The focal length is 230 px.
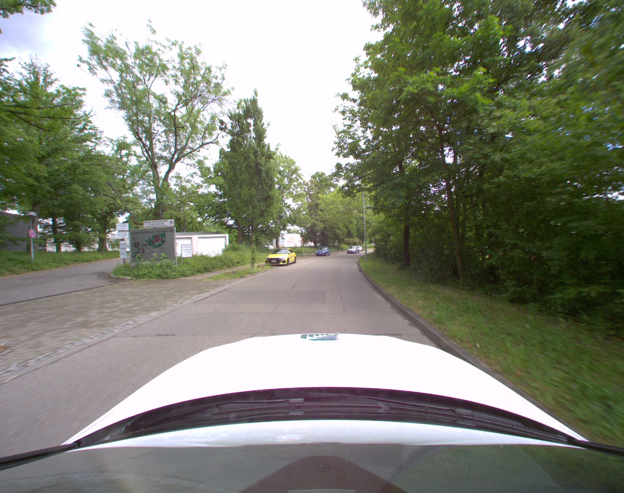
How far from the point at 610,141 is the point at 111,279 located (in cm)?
1734

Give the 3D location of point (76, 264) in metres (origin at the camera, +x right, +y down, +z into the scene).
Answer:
(-22.58, 1.83, 21.96)

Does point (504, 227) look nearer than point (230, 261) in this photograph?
Yes

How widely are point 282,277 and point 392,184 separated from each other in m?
7.21

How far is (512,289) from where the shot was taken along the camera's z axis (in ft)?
17.4

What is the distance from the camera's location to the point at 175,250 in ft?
41.7

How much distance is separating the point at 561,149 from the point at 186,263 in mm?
15565

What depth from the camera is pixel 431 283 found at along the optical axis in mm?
8479

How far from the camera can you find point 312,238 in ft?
147

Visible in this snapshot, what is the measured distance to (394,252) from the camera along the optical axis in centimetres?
1724

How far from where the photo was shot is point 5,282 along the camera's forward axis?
11.8m

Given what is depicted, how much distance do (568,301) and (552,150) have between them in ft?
10.1

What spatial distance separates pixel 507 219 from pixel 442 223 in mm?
3438

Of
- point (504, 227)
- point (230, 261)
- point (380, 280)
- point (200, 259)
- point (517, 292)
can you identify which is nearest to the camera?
point (517, 292)

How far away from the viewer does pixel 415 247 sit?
11067mm

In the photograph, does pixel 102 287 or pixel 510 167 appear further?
pixel 102 287

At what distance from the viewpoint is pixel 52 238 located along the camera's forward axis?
75.1 ft

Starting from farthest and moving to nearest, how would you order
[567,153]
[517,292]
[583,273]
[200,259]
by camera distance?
[200,259], [517,292], [583,273], [567,153]

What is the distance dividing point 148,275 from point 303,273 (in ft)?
26.8

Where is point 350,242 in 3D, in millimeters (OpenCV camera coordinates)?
(9566, -850, 64758)

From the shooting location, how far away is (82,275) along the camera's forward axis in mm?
13749

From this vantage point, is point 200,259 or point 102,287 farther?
point 200,259

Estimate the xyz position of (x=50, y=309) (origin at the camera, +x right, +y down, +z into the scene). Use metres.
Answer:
(-7.04, 1.68, 6.18)
